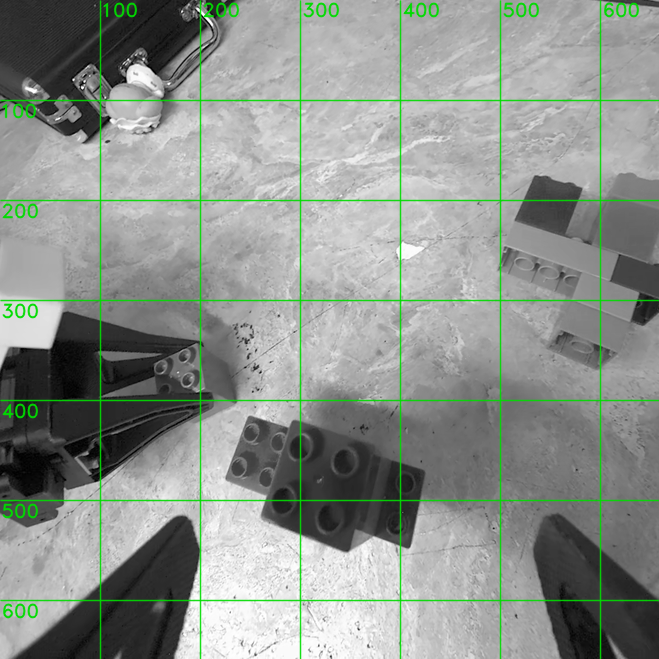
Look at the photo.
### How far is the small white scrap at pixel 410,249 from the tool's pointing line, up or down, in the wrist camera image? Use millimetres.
7 mm up

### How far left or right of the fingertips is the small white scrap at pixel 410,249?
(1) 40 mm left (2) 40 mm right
(2)

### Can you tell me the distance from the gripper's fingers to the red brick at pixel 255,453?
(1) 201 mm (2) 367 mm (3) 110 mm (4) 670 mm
(3)

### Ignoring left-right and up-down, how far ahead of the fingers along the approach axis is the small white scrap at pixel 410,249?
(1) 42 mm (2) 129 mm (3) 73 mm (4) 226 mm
(4)

